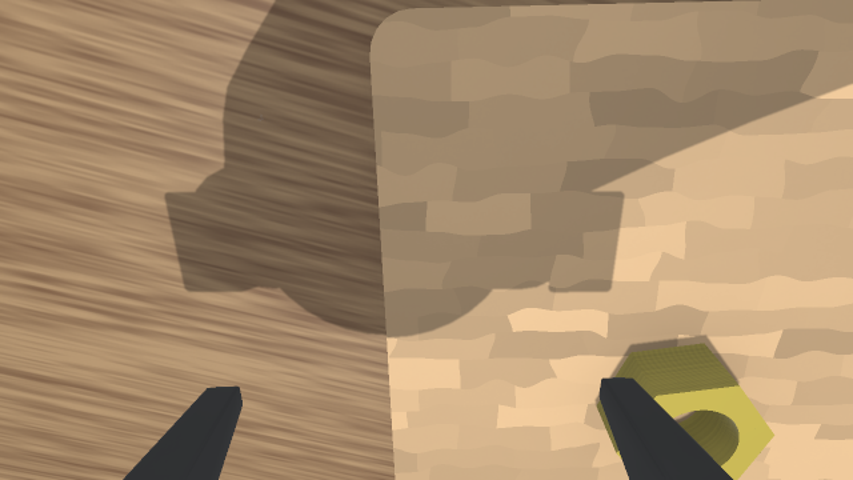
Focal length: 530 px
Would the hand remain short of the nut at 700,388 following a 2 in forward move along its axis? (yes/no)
No
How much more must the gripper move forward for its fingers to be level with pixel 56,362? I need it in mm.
46 mm
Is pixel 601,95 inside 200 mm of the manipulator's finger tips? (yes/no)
Yes
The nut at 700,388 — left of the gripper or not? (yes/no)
No
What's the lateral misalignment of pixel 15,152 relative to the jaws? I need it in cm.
Left: 10.7 cm
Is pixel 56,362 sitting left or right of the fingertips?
Left
